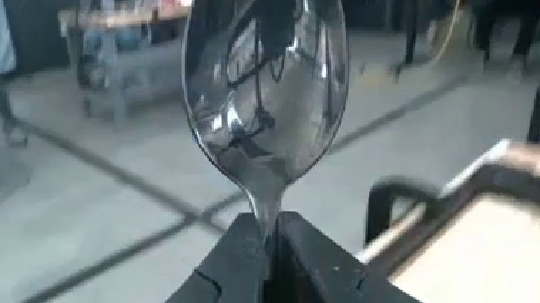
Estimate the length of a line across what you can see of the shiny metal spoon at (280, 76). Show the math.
True size ~ 3.9 cm
Edge pixels: (184, 76), (348, 76)
Apparent size = 348 - 184 = 164 px
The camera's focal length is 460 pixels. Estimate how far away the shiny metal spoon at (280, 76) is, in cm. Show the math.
Depth = focal length * true size / apparent size = 460 * 3.9 / 164 = 10.9 cm
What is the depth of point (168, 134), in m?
3.42
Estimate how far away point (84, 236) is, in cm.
224.3
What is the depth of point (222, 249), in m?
0.08
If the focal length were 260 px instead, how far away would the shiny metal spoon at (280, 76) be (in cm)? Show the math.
Depth = focal length * true size / apparent size = 260 * 3.9 / 164 = 6.2 cm
